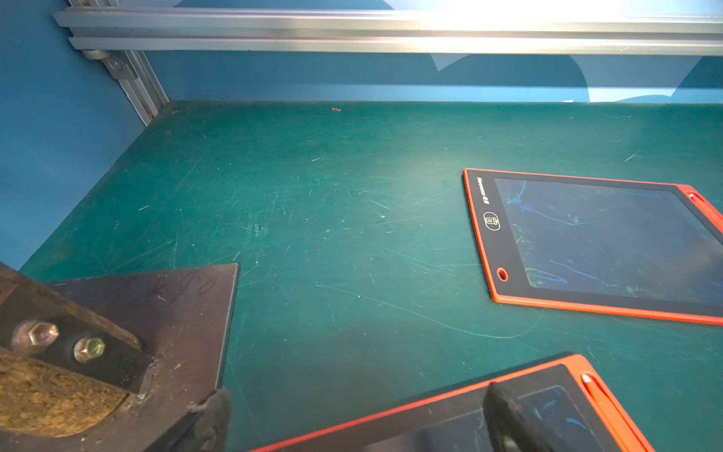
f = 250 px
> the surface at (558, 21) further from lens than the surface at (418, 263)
Yep
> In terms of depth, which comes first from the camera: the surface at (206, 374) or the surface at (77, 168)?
The surface at (206, 374) is closer to the camera.
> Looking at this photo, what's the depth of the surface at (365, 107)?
I'd say 34.7 cm.
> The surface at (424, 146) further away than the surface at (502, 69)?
Nope
